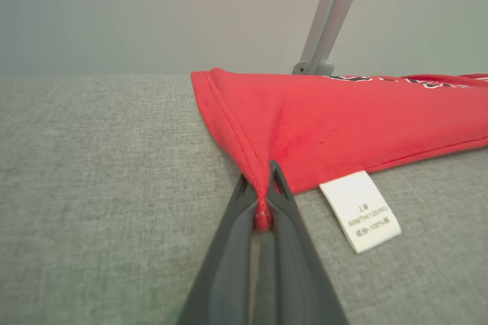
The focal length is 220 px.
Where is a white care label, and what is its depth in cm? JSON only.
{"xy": [361, 211], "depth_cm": 9.8}
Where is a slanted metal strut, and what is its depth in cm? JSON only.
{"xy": [325, 31], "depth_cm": 45.2}
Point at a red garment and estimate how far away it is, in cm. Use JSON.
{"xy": [347, 122], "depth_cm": 13.6}
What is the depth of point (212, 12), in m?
0.375
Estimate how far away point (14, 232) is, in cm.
7.4
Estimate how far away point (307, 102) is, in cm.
14.3
